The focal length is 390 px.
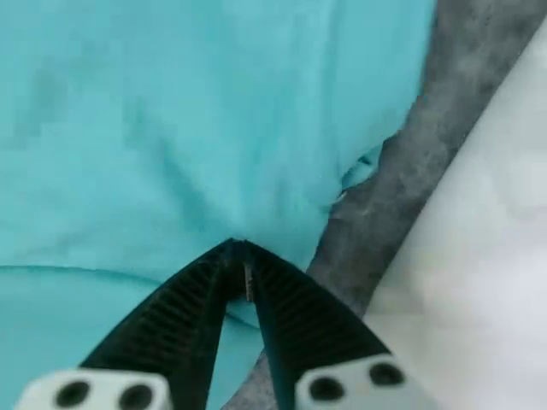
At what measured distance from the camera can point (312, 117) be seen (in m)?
0.111

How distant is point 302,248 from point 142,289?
0.053 metres

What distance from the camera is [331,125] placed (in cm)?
11.1

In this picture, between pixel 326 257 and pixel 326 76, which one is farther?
pixel 326 257

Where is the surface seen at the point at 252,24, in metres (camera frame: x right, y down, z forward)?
(-0.004, -0.047, 0.105)

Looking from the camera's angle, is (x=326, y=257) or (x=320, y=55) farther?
(x=326, y=257)

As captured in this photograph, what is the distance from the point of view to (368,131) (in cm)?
11.2

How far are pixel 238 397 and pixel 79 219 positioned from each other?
8.8 centimetres

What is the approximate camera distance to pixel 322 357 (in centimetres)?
8.5

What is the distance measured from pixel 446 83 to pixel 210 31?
0.227 feet

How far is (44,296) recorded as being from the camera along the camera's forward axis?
0.410 ft

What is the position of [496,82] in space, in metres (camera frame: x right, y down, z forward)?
(0.067, -0.034, 0.114)

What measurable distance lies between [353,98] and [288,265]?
51 millimetres

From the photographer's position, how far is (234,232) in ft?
0.400

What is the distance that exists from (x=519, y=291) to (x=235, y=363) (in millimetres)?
92

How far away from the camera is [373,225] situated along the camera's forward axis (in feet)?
0.416

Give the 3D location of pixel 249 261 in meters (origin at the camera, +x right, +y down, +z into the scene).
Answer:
(-0.006, 0.019, 0.117)

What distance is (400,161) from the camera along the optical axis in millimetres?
120

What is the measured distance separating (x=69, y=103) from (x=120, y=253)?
0.047 m

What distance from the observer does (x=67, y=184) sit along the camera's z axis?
0.118 meters
